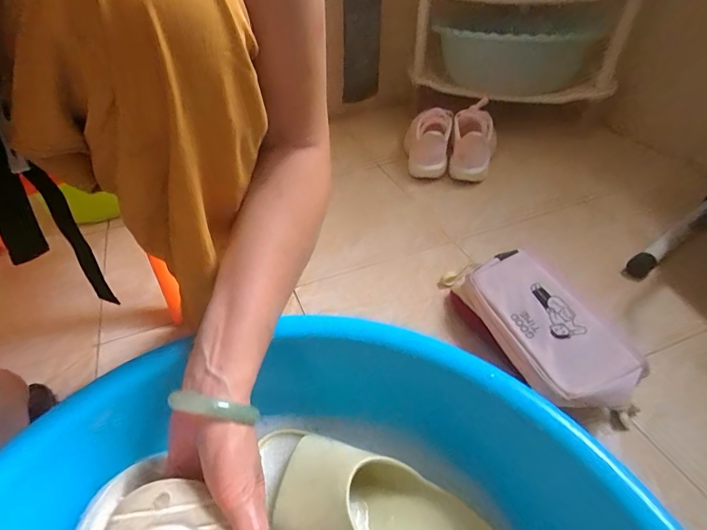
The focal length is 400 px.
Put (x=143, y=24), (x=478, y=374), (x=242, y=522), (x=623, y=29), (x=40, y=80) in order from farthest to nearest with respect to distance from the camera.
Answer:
(x=623, y=29), (x=478, y=374), (x=242, y=522), (x=40, y=80), (x=143, y=24)

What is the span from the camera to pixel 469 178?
0.863 m

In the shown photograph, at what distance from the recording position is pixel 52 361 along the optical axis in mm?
529

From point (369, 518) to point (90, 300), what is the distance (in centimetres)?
53.9

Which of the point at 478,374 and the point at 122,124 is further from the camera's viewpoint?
the point at 478,374

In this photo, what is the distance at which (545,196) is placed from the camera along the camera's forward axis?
3.299 ft

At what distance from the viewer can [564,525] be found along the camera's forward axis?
0.303 m

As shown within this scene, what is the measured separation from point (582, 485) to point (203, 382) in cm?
27.4

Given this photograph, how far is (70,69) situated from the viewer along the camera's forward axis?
181mm

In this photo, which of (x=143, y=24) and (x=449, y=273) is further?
(x=449, y=273)

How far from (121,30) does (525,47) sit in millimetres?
952

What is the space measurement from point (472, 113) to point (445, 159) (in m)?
0.125

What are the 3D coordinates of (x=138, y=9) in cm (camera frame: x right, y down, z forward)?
(-9.4, -11.1, 16.5)

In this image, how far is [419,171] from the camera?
2.853 ft

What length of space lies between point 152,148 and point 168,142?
0.011 meters

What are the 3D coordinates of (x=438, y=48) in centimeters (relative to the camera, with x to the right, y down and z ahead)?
(20.0, -51.8, 97.5)

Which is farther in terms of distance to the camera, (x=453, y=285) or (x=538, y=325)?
(x=453, y=285)

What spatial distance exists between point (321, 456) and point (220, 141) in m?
0.286

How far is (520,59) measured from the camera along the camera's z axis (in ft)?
3.003

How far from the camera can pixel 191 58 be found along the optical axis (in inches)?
7.48

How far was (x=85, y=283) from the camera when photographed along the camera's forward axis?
62.7 cm

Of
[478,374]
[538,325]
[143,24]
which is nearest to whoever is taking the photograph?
[143,24]

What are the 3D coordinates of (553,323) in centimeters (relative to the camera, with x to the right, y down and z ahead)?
(24.2, 7.2, 50.8)
